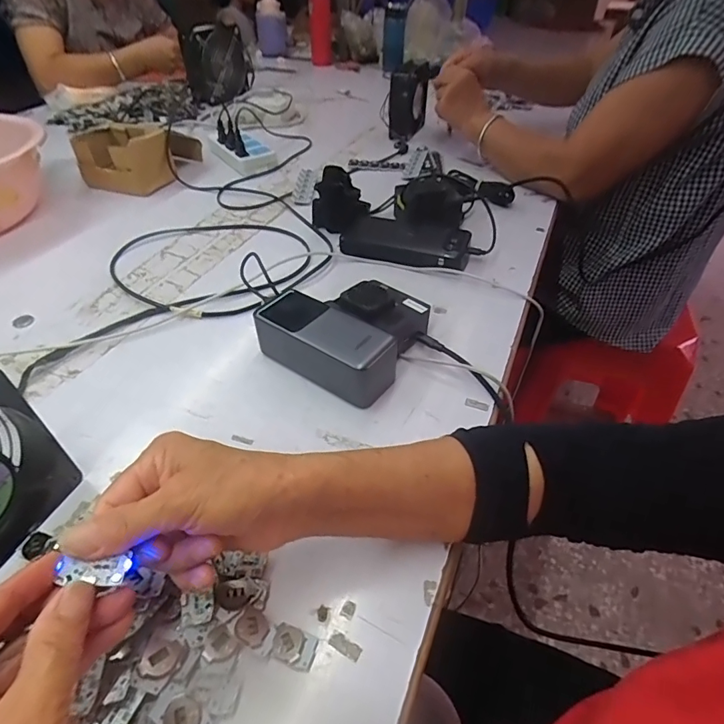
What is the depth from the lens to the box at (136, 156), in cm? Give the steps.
Opposite edges: (76, 160), (202, 160)
True span across the line of sight ≈ 21.1 cm
Span in the image = 202 - 76 = 126 px
Focal length ≈ 460 px
Depth = focal length × true span / span in the image = 460 × 21.1 / 126 = 77.0 cm
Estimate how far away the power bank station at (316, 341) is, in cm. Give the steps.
Opposite edges: (254, 312), (393, 381)
True span across the line of sight ≈ 14.0 cm
Span in the image = √((393 - 254)² + (381 - 312)²) = 155 px
Depth = focal length × true span / span in the image = 460 × 14.0 / 155 = 41.5 cm
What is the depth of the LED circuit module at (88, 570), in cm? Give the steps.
Opposite edges: (54, 574), (131, 570)
True span across the line of sight ≈ 3.6 cm
Span in the image = √((131 - 54)² + (574 - 570)²) = 77 px
Depth = focal length × true span / span in the image = 460 × 3.6 / 77 = 21.5 cm
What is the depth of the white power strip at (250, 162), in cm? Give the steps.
Opposite edges: (213, 133), (264, 170)
True span across the line of sight ≈ 11.6 cm
Span in the image = √((264 - 213)² + (170 - 133)²) = 63 px
Depth = focal length × true span / span in the image = 460 × 11.6 / 63 = 84.7 cm
